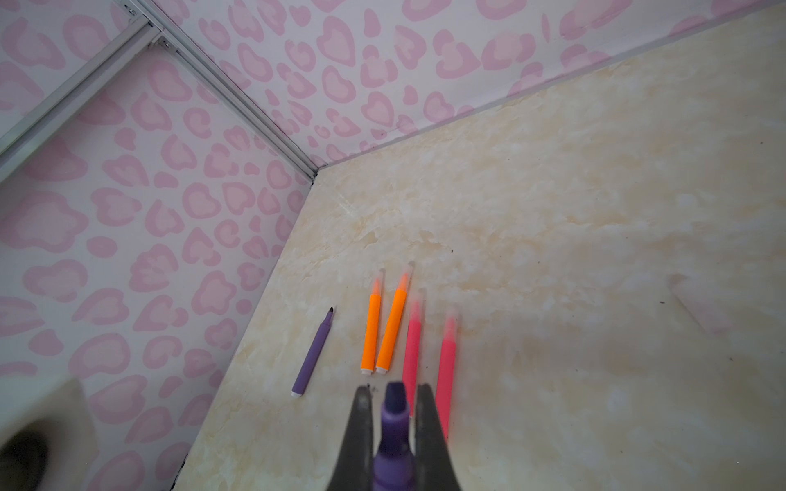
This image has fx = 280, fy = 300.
Q: In the camera view, is neither 'the gripper is right of the purple pen at (317, 343)' nor 'the purple pen at (317, 343) is left of the gripper' false?
A: yes
Q: Shifting the gripper to the camera's left: is that moving closer to the purple pen at (317, 343)?
A: yes
